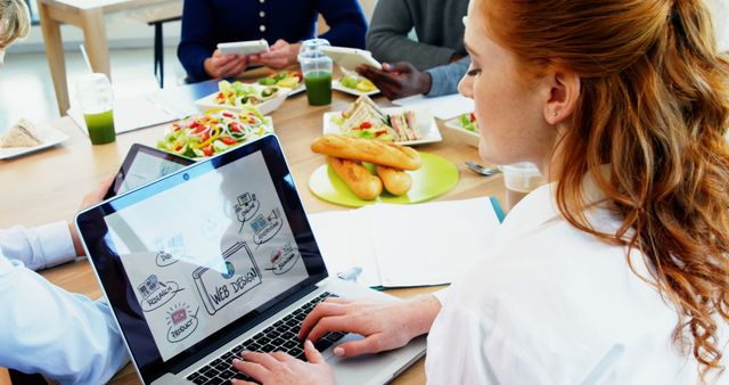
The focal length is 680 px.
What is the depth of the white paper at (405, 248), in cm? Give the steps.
Edges: (311, 227), (503, 214)
Physical size ≈ 32.9 cm
Size in the image = sqrt((503 - 311)^2 + (227 - 214)^2) = 192 px
Depth = focal length * physical size / size in the image = 680 * 32.9 / 192 = 116.5 cm
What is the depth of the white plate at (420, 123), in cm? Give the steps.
Edges: (322, 120), (439, 130)
Physical size ≈ 28.0 cm
Size in the image = sqrt((439 - 322)^2 + (130 - 120)^2) = 117 px
Depth = focal length * physical size / size in the image = 680 * 28.0 / 117 = 162.7 cm
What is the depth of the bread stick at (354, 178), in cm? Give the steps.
Edges: (326, 156), (377, 197)
Physical size ≈ 13.0 cm
Size in the image = sqrt((377 - 326)^2 + (197 - 156)^2) = 65 px
Depth = focal length * physical size / size in the image = 680 * 13.0 / 65 = 136.0 cm
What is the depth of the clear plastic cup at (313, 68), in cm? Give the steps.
Edges: (311, 39), (323, 106)
Physical size ≈ 18.4 cm
Size in the image = sqrt((323 - 311)^2 + (106 - 39)^2) = 68 px
Depth = focal length * physical size / size in the image = 680 * 18.4 / 68 = 184.0 cm
